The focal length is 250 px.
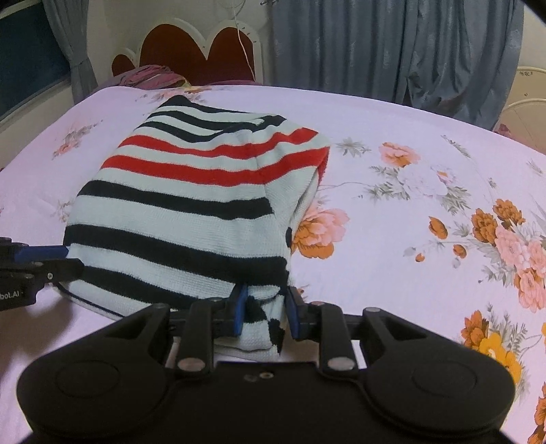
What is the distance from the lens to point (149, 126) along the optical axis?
0.234 meters

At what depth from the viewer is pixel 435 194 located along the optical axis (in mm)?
219

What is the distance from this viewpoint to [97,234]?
154 millimetres

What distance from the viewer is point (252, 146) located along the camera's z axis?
212 mm

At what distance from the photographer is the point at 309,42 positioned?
1.083 meters

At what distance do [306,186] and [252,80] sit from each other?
148.5 centimetres

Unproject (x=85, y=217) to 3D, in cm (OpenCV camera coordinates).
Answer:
(-13.8, -1.3, 16.0)

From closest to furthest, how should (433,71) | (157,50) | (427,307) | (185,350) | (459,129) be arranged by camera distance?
(185,350), (427,307), (459,129), (433,71), (157,50)

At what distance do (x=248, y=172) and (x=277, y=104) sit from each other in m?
0.277

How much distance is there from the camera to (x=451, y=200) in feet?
0.697

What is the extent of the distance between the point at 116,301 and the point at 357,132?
0.333 meters

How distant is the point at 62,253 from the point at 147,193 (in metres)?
0.085

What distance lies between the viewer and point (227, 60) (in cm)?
129.5

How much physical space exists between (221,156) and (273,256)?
0.112m

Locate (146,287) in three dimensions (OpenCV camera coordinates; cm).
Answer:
(-7.1, 3.1, 13.8)

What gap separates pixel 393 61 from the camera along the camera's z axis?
998 millimetres

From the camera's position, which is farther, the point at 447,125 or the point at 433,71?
the point at 433,71

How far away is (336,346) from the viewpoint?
66mm

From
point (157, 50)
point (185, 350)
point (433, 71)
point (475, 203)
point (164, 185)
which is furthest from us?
point (157, 50)

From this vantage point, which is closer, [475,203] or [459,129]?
[475,203]

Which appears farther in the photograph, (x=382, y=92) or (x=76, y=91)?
(x=76, y=91)

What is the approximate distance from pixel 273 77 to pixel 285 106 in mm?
1168

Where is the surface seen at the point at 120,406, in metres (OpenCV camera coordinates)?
(-0.031, 0.037, 0.039)
